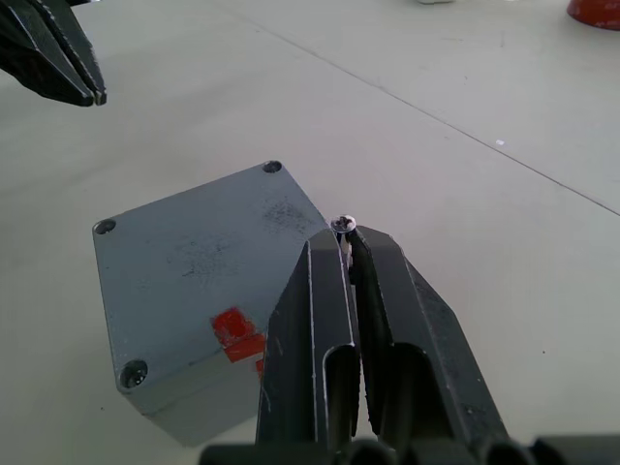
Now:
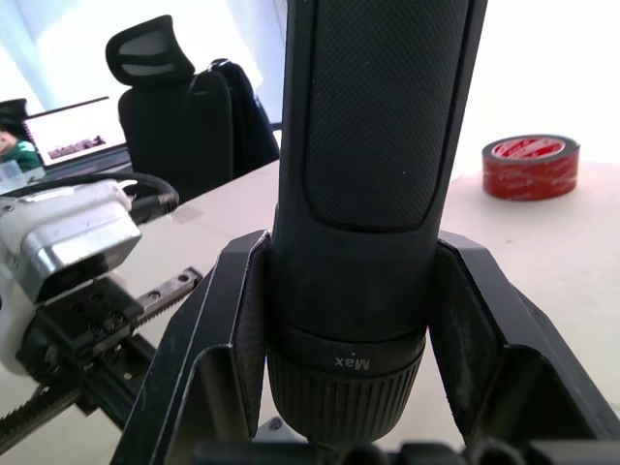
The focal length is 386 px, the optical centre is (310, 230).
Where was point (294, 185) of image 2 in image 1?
moved
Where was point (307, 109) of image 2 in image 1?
moved
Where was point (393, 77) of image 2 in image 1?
out of view
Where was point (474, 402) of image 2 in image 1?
on the gripper
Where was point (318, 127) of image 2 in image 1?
moved
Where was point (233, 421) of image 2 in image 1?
on the gripper
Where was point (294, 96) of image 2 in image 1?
moved
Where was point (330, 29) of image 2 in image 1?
moved
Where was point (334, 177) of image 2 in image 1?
moved
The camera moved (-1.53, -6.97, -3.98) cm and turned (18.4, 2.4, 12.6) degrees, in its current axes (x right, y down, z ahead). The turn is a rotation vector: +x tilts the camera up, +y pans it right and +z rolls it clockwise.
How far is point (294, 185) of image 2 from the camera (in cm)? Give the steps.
Match in image 1: it moved, so can't triangulate
Depth by eye ≈ 7.1 cm
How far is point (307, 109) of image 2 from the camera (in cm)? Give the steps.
Match in image 1: it moved, so can't triangulate
Depth by eye ≈ 6.6 cm
